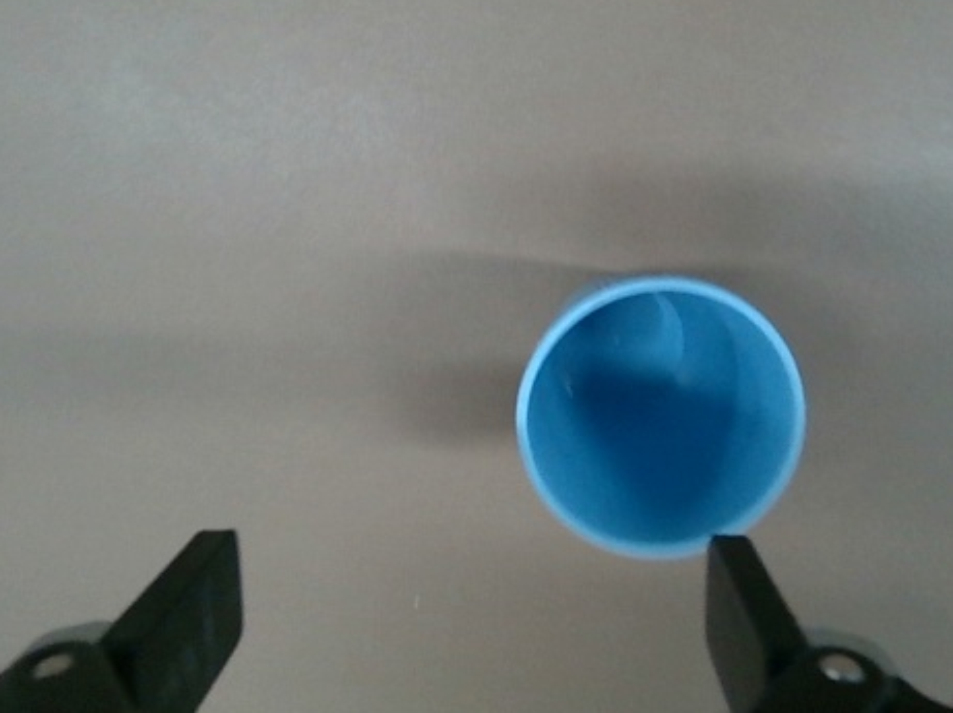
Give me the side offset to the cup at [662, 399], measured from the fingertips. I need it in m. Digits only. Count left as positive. -0.066
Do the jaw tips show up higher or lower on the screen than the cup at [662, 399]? lower
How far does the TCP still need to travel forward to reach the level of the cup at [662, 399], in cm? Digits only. 15.8
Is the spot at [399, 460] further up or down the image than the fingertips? up
